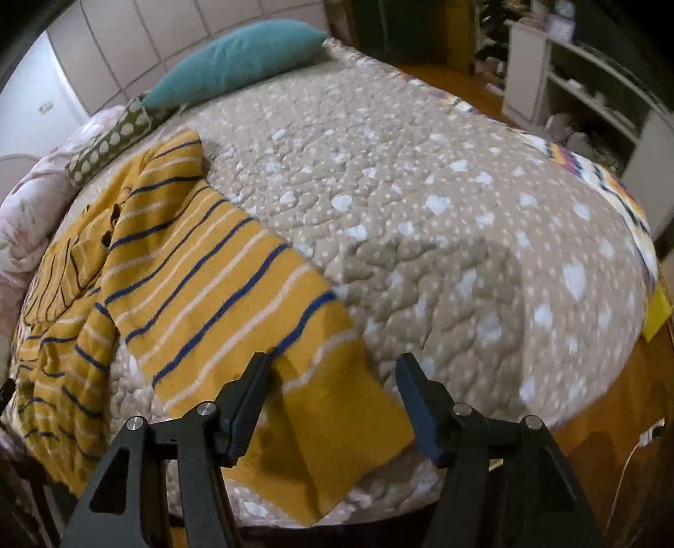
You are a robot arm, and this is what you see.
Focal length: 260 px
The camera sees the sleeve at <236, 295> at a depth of 13.7 cm.
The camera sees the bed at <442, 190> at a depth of 15.3 cm.
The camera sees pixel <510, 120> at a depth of 108.5 cm.
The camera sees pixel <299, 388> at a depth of 10.3 cm.
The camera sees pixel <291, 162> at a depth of 19.6 cm.
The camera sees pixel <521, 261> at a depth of 12.1 cm.
